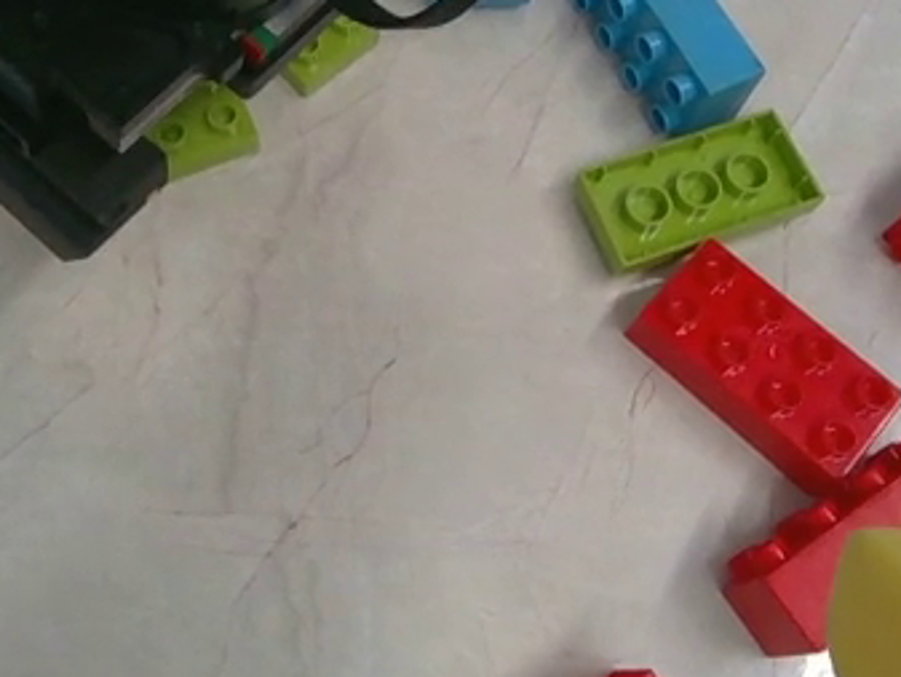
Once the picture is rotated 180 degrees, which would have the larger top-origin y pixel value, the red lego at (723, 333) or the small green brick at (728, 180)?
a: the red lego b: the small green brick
b
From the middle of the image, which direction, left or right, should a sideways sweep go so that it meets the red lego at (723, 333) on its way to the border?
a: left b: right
b
